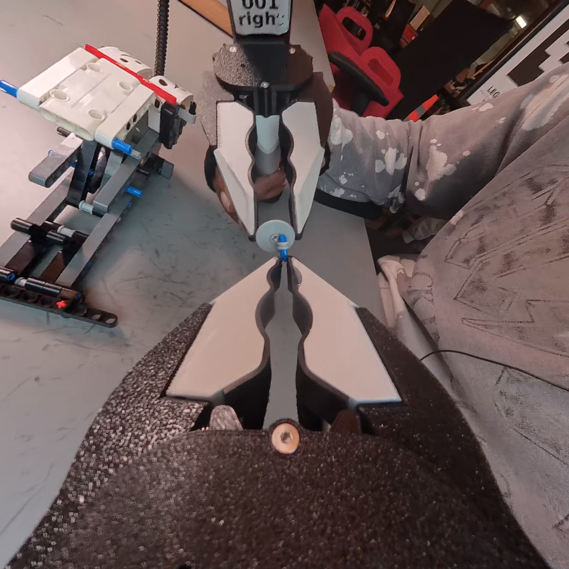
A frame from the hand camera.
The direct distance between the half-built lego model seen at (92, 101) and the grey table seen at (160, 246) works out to 0.096m.
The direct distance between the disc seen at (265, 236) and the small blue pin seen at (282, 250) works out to 0.013m.
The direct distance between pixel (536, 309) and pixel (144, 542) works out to 0.265m.
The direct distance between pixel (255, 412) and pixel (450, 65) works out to 1.191m.
